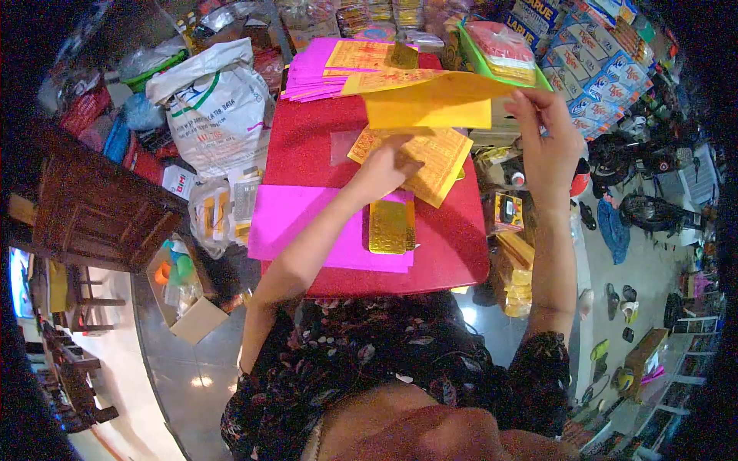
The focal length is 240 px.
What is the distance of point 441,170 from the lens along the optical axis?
0.433 metres

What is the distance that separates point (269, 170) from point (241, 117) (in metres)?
0.429

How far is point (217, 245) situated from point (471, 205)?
932 millimetres

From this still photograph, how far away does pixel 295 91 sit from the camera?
0.447 meters

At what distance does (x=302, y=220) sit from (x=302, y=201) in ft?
0.119

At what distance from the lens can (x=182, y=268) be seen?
846mm

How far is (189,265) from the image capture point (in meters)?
0.852

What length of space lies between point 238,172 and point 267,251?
60.9cm

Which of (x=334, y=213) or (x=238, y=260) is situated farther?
(x=238, y=260)

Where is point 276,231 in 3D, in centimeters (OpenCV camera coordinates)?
(-18.1, -1.2, 42.4)

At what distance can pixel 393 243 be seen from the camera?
40.5 centimetres

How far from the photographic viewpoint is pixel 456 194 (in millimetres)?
436

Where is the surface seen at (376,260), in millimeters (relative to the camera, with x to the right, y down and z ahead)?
(7, 38, 395)

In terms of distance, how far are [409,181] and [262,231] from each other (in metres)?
0.296

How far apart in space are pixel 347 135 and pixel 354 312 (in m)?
0.339

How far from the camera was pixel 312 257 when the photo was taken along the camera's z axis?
33.9cm

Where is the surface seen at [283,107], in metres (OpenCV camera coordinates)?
(-0.206, -0.302, 0.462)

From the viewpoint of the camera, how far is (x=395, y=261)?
40.1cm

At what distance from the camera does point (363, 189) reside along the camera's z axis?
0.354 m
